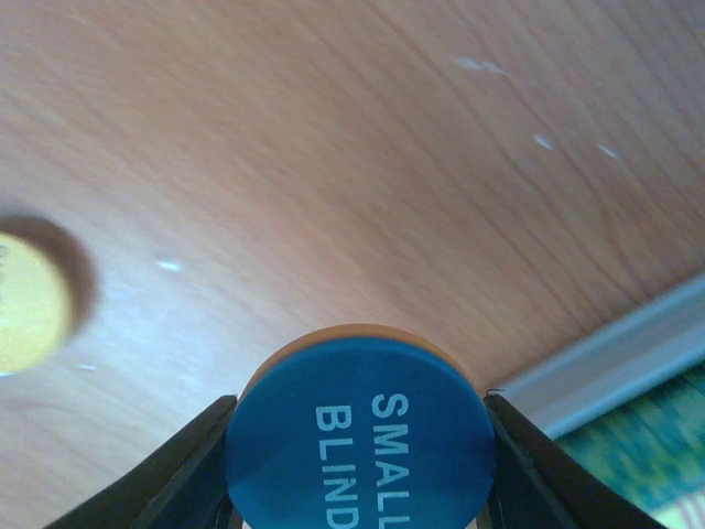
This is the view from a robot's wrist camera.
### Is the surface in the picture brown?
Yes, it is

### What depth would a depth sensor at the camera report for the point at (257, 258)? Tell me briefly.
About 151 millimetres.

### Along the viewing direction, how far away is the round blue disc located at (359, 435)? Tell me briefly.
Looks like 74 millimetres.

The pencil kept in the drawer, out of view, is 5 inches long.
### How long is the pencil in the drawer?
5 inches

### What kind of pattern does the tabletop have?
It has a wood grain pattern with darker streaks running diagonally.

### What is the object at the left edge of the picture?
A yellow round disc

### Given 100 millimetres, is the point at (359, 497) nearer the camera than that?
yes

